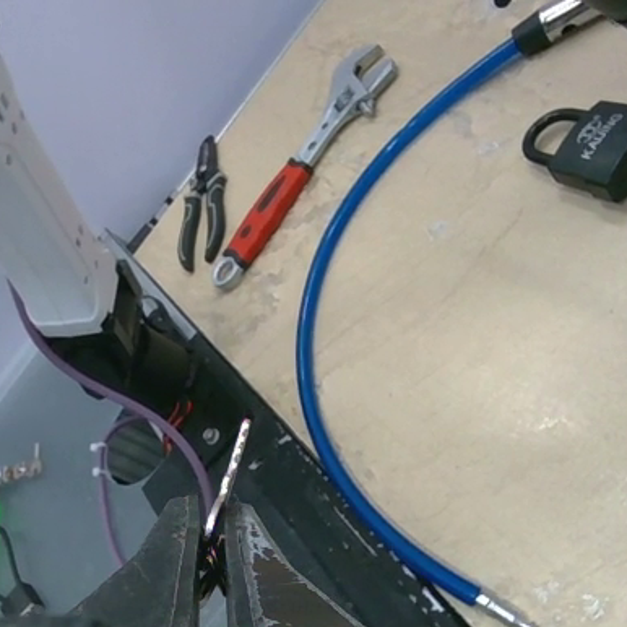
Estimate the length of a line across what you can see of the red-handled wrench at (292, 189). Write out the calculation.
Actual size ≈ 25.1 cm
Endpoints: (233, 286), (381, 48)
Size in the image = sqrt((381 - 233)^2 + (286 - 48)^2) = 280 px
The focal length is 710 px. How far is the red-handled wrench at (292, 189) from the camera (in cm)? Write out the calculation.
Distance from the camera = focal length * actual size / size in the image = 710 * 25.1 / 280 = 63.6 cm
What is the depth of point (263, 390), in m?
0.569
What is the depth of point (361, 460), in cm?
47.8
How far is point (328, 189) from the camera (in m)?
0.610
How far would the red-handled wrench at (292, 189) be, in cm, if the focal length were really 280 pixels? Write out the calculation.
Distance from the camera = focal length * actual size / size in the image = 280 * 25.1 / 280 = 25.1 cm
